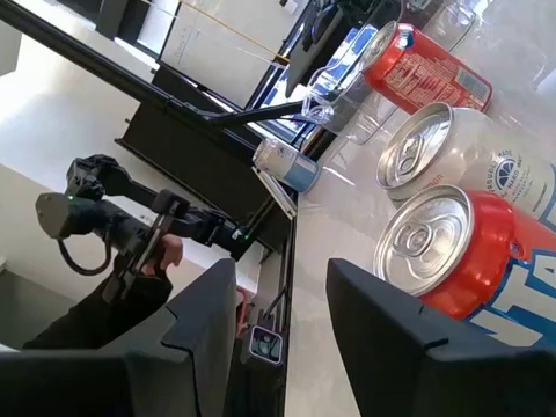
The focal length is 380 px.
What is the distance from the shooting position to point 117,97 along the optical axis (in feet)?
10.62

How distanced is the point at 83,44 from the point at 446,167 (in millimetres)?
785

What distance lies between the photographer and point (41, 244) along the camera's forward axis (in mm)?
2975

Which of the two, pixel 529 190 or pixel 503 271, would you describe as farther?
pixel 529 190

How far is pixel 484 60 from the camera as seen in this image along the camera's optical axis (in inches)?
16.90

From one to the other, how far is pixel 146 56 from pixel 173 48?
31.4cm

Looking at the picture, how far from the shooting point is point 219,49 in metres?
3.33

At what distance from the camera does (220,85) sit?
3472 millimetres

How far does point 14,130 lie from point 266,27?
2220 mm

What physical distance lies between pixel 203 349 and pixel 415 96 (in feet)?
1.19

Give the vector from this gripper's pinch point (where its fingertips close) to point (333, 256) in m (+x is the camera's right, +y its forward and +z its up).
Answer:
(0.071, 0.406, -0.046)

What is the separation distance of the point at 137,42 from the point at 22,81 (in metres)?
1.07

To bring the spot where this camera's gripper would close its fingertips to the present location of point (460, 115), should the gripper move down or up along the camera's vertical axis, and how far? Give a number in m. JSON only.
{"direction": "up", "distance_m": 0.067}

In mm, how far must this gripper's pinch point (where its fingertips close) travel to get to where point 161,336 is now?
53

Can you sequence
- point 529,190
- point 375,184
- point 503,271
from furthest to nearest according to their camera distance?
point 375,184, point 529,190, point 503,271

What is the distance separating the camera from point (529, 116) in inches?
12.92

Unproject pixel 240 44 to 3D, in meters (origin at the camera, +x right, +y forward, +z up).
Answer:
(-0.338, 3.301, 1.448)

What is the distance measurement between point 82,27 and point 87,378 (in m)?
4.21

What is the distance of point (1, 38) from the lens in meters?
2.90

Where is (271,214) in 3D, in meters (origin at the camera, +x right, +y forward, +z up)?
(-0.018, 0.959, -0.016)

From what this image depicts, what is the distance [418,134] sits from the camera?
0.692 ft

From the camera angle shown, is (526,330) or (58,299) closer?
(526,330)

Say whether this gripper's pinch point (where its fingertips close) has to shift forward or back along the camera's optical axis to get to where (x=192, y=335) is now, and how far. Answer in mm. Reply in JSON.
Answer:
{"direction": "back", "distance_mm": 47}

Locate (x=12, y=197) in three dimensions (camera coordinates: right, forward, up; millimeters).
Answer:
(-2056, 2735, 86)

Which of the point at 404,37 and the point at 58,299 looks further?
the point at 58,299

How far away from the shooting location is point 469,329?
67mm

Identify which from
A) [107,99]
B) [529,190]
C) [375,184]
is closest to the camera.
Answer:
[529,190]
